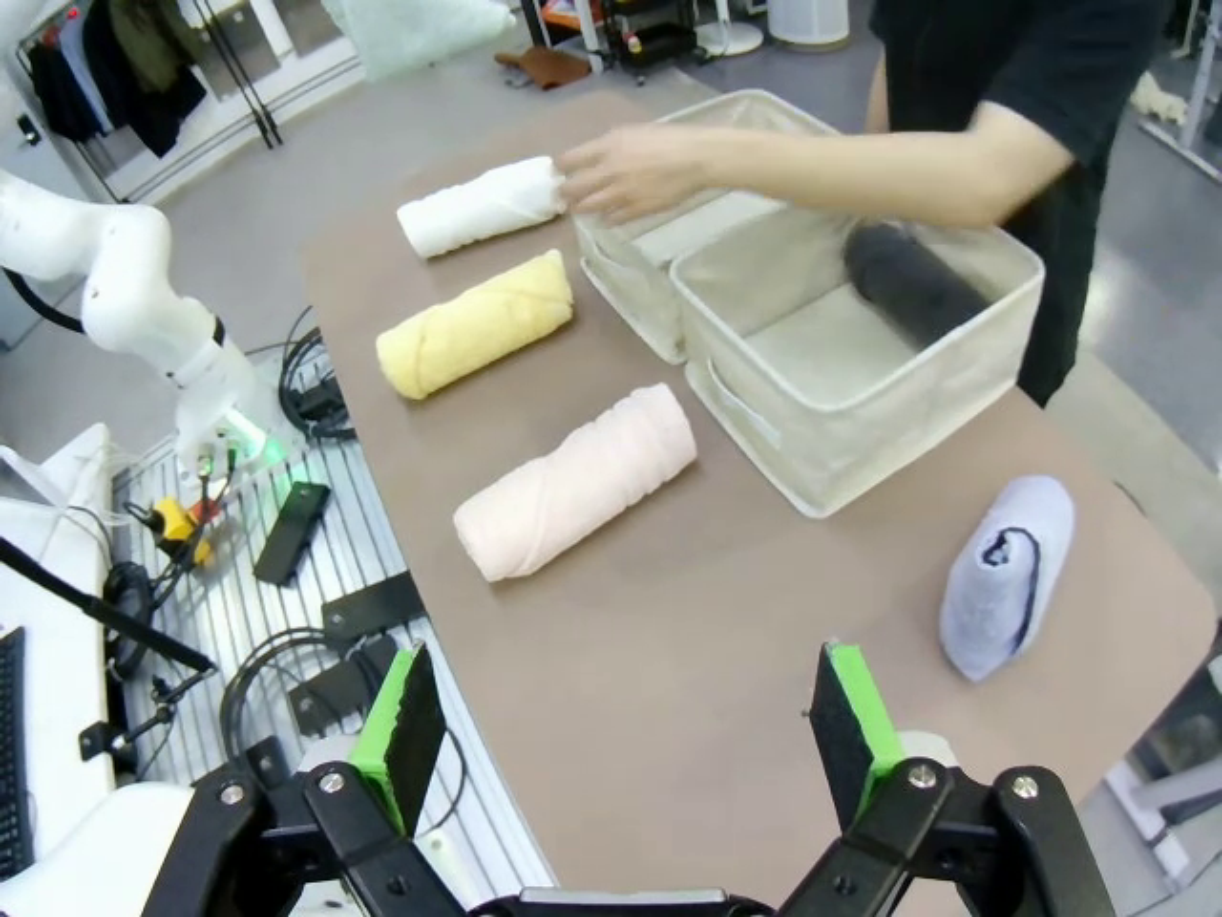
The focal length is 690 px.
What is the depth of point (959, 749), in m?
0.455
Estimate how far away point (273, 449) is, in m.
0.947
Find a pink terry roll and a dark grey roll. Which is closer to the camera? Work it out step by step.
Pink terry roll: pixel (527, 516), depth ≈ 56.2 cm
Dark grey roll: pixel (898, 276), depth ≈ 62.4 cm
Compare the depths: 56.2 < 62.4
Answer: pink terry roll
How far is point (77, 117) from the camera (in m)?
2.657
